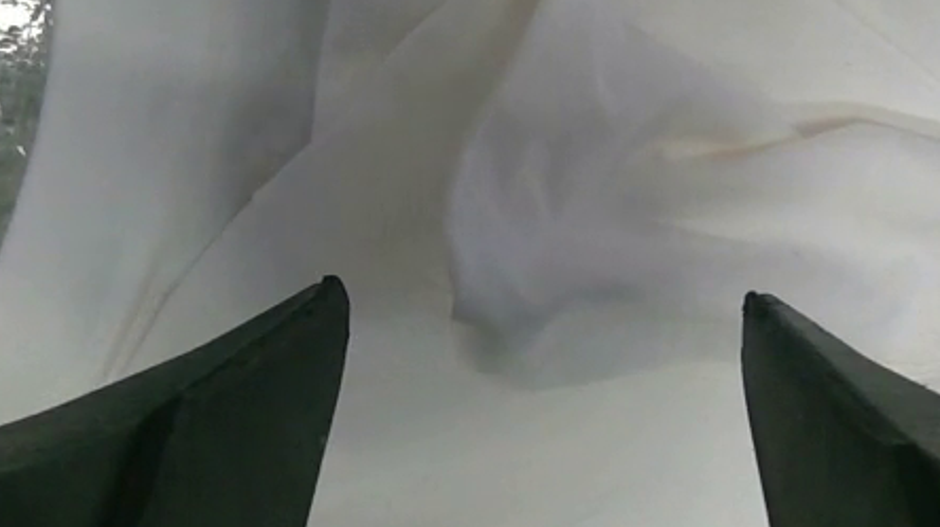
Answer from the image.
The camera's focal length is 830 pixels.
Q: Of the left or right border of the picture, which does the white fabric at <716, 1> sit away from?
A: Left
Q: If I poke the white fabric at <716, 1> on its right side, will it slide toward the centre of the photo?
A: Yes
